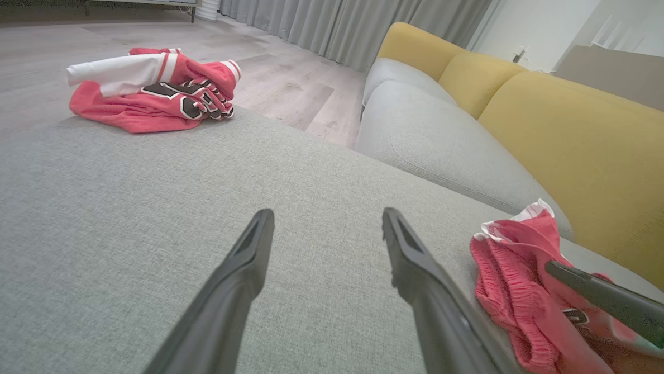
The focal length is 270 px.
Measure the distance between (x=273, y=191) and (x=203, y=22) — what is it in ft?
10.78

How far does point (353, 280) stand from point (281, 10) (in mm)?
3975

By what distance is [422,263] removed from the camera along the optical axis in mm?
78

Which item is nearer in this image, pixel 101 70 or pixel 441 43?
pixel 101 70

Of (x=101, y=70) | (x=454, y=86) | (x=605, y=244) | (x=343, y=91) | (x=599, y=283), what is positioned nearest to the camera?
(x=599, y=283)

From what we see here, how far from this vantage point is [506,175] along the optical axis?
74.7 cm

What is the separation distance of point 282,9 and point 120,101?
377.6 centimetres

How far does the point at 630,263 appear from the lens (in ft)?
2.05

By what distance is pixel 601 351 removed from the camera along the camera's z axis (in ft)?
0.68

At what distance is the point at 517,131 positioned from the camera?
46.66 inches

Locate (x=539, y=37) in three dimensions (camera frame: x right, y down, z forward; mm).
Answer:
(1441, -1043, 1881)

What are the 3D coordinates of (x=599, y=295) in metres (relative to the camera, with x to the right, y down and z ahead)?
(0.200, 0.081, 0.195)

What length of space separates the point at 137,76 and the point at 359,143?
0.81 m

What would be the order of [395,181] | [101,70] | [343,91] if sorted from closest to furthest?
[101,70]
[395,181]
[343,91]

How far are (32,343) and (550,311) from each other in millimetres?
359

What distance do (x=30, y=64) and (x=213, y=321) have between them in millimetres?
1627

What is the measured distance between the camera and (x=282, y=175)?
32.4 cm

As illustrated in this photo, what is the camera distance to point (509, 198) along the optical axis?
668 millimetres

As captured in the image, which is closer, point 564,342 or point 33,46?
point 564,342

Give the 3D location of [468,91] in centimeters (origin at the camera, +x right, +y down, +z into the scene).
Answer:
(90.5, -62.8, 181.9)

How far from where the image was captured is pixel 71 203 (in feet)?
0.68

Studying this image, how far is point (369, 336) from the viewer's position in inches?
7.95

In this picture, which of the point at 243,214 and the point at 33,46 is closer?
the point at 243,214
